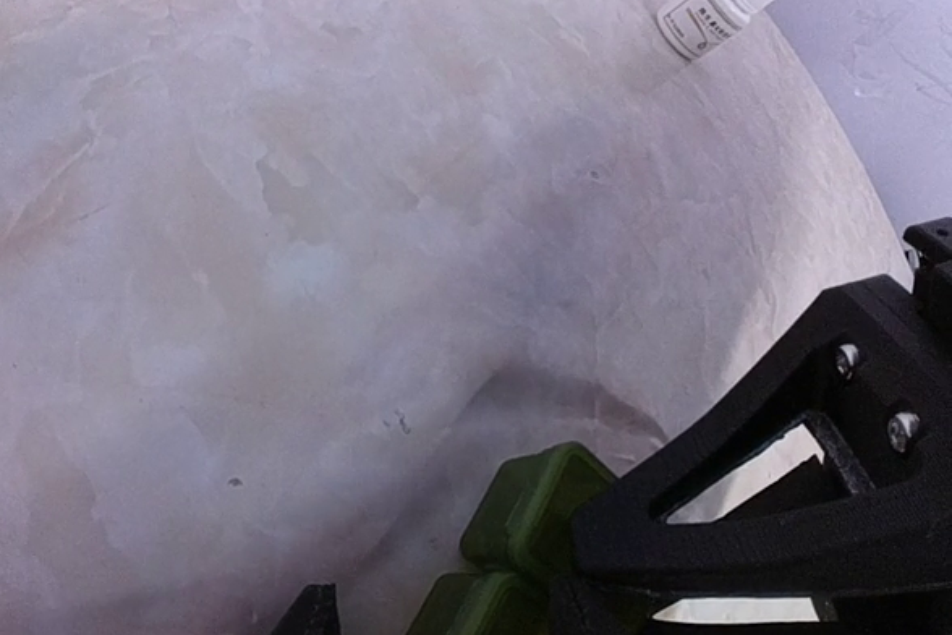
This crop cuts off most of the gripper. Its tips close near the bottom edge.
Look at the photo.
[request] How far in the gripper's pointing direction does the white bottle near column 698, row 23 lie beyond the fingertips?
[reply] 21.5 cm
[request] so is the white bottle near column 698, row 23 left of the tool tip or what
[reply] nope
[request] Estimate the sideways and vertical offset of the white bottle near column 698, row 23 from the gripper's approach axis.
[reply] 13.0 cm right, then 11.7 cm up
